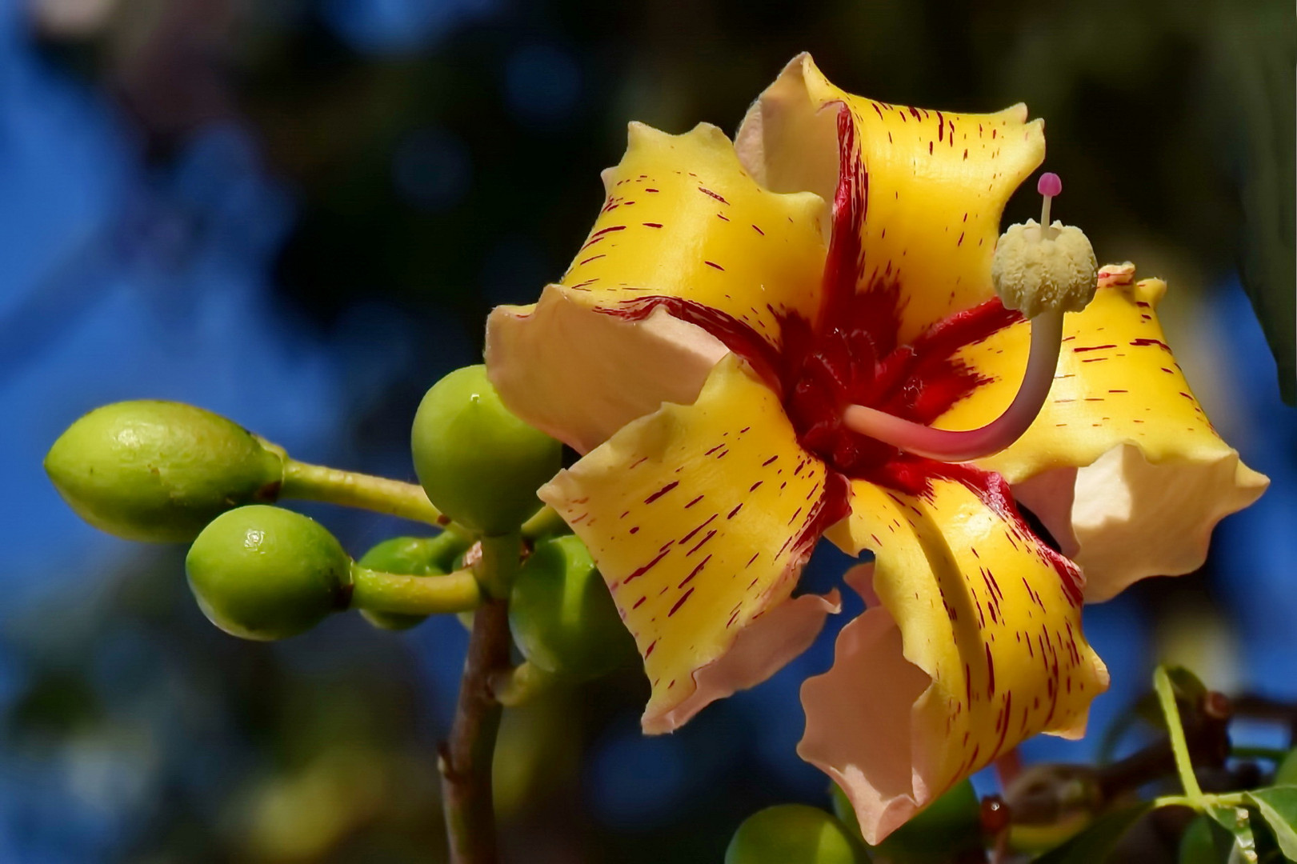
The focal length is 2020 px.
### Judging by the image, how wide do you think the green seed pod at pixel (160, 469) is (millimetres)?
Approx. 18mm

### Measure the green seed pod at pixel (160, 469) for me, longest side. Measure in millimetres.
Approx. 31mm

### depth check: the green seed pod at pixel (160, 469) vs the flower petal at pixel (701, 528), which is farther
The green seed pod

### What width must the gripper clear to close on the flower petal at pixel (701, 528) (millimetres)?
Approx. 31mm

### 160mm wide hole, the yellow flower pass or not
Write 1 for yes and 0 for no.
1

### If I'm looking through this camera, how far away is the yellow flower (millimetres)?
Approx. 238mm

